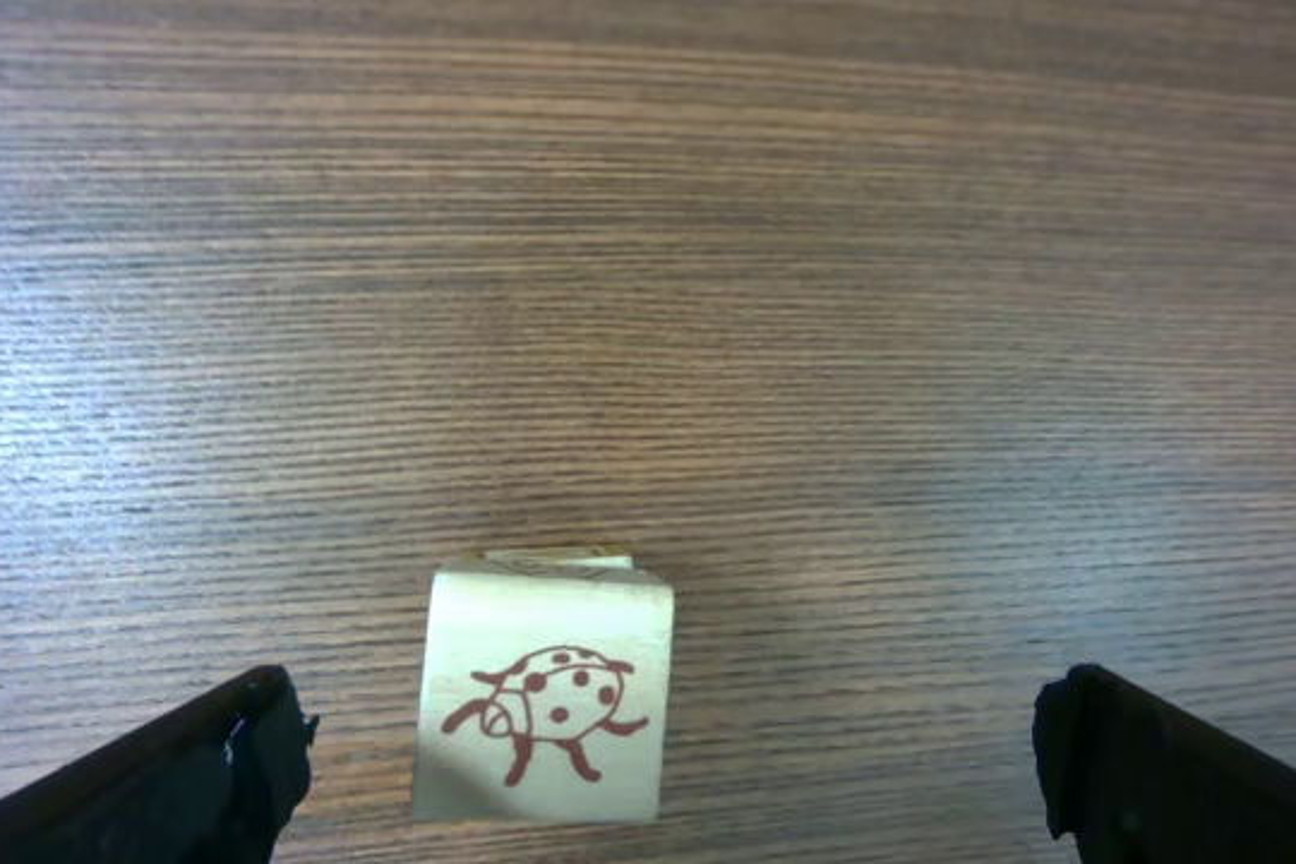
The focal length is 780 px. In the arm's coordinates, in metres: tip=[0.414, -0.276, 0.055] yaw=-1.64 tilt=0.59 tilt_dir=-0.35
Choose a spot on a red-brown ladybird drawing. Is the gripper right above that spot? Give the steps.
Red-brown ladybird drawing: pixel (550, 723)
Spot straight below the gripper: (670, 703)
Offset right in the picture ≈ -0.015 m
Offset up in the picture ≈ -0.002 m
Picture right, in the arm's axes = (cos(yaw), sin(yaw)) = (cos(-1.64), sin(-1.64)) = (-0.069, -0.998)
Picture up, in the arm's axes = (-sin(yaw), cos(yaw)) = (0.998, -0.069)
Move = offset right · picture right + offset up · picture up = -0.015 · (-0.069, -0.998) + (-0.002) · (0.998, -0.069) = (-0.001, 0.015) m
Target = tip + move = (0.414, -0.276) + (-0.001, 0.015) = (0.413, -0.261) m
Distance to move = √((-0.001)² + 0.015²) = 0.015 m
Lined up (within 0.02 m)? 0.015 < 0.02, so yes
